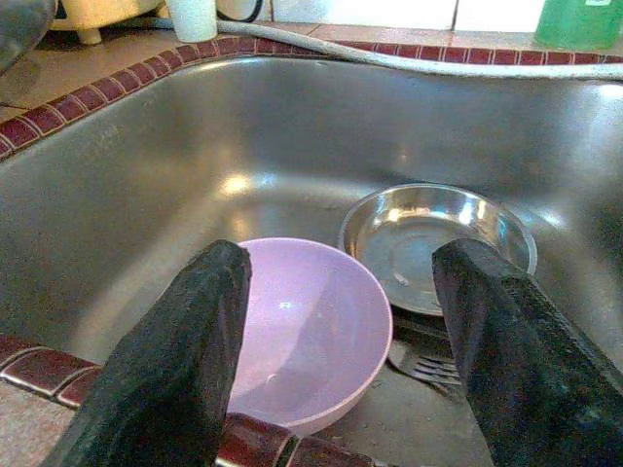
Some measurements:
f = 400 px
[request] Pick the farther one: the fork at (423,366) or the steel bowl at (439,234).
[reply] The steel bowl
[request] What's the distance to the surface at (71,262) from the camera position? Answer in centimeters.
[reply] About 26.8 cm
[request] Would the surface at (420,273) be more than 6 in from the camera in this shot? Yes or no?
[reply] Yes
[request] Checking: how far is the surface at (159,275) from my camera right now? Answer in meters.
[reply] About 0.323 m
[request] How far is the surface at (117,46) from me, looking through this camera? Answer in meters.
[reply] About 0.364 m
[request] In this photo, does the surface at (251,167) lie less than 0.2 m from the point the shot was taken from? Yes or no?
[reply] No
